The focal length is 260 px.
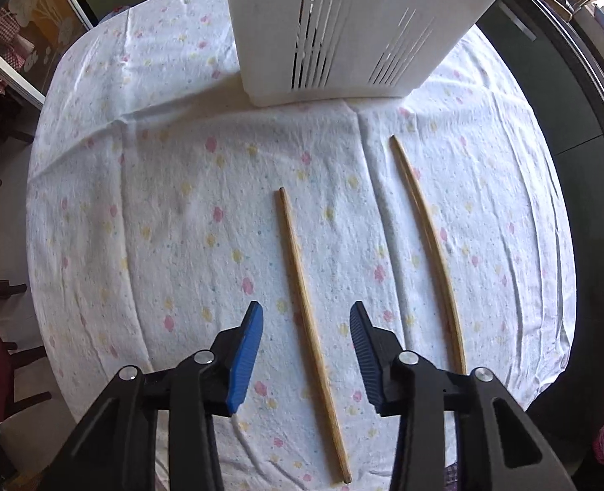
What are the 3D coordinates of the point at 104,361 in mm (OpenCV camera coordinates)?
(-155, 91, 144)

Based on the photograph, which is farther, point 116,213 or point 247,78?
point 116,213

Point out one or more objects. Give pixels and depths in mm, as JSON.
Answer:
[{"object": "white utensil caddy", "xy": [350, 33], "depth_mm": 101}]

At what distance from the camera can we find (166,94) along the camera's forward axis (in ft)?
0.54

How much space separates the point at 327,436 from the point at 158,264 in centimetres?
17.3

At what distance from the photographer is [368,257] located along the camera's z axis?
16.7 cm

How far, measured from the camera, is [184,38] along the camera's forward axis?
0.17 meters

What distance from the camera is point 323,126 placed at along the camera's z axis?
0.17 metres

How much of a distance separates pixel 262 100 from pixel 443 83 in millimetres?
174

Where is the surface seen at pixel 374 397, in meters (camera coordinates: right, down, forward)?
(0.023, 0.049, 0.070)

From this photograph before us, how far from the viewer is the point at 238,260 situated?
0.526ft

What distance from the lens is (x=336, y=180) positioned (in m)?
0.17

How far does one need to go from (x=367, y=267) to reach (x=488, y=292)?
0.12 meters

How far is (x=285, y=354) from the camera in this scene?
0.16m

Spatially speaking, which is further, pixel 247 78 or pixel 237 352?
pixel 247 78

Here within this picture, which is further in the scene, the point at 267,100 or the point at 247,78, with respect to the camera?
the point at 267,100

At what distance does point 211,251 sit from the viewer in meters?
0.16

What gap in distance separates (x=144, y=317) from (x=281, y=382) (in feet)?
0.34
